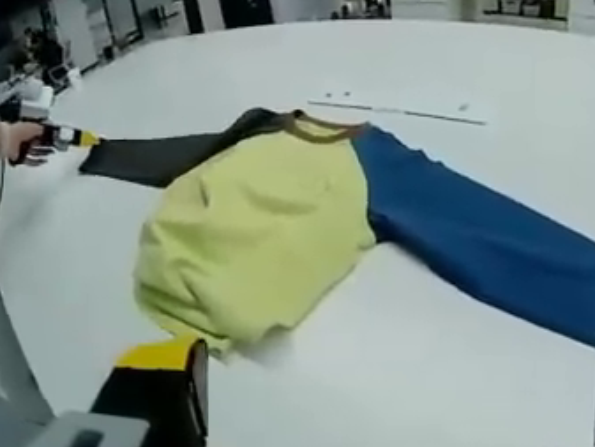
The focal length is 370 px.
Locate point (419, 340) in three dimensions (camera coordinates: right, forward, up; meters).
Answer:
(0.083, 0.248, -0.085)

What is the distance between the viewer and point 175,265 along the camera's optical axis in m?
0.313

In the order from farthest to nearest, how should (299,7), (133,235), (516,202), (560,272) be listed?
(299,7) → (133,235) → (516,202) → (560,272)

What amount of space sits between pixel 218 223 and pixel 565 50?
2.621 feet

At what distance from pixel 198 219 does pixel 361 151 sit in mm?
215

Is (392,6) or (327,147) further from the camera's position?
(392,6)

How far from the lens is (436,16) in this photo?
1.962 m

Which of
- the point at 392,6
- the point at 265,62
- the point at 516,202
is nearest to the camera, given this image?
the point at 516,202

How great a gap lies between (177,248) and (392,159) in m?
0.254

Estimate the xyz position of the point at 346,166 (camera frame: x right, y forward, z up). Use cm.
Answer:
(5.6, 42.1, 6.4)

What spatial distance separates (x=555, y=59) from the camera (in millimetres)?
566

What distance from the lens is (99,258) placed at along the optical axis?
0.417 meters

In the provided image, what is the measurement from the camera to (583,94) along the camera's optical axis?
440 millimetres

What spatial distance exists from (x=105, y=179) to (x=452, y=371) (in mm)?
586

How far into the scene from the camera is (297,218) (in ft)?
1.221

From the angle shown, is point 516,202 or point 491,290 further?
point 516,202

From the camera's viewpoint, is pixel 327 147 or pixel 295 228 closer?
pixel 295 228

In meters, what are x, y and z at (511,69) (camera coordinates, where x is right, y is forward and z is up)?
(0.384, 0.559, 0.282)

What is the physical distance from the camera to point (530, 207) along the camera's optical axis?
12.05 inches

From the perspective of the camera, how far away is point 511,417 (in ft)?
0.600

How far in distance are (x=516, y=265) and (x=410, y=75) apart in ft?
1.544

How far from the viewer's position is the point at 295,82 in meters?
0.705

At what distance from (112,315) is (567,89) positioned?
714 millimetres
